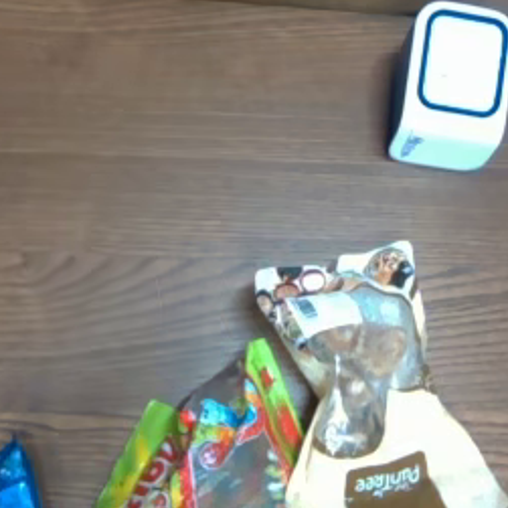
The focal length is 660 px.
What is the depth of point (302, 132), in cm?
59.4
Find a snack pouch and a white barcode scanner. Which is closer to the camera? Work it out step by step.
Snack pouch: pixel (391, 478), depth ≈ 47.5 cm
White barcode scanner: pixel (450, 106), depth ≈ 54.9 cm
Comparison: 47.5 < 54.9
Answer: snack pouch
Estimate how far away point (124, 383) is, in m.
0.504
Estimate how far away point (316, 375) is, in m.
0.483
